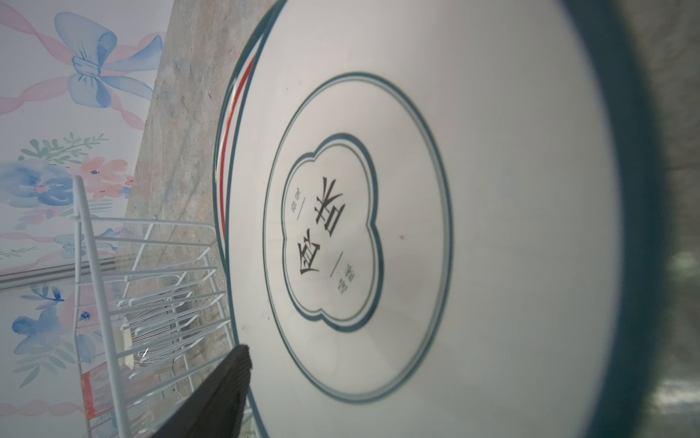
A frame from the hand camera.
Find the depth of the spot at pixel column 274, row 27.
Options: 25cm | 7cm | 13cm | 47cm

13cm

Could you estimate how far the spot at pixel column 115, row 233 is from the camera?
Options: 146cm | 72cm | 292cm | 588cm

72cm

the depth at the spot at pixel column 82, row 378?
Options: 20cm | 37cm | 11cm

37cm

Which one's further back, the spot at pixel column 270, row 178 or the spot at pixel column 304, row 80?
Options: the spot at pixel column 304, row 80 | the spot at pixel column 270, row 178

the spot at pixel column 270, row 178

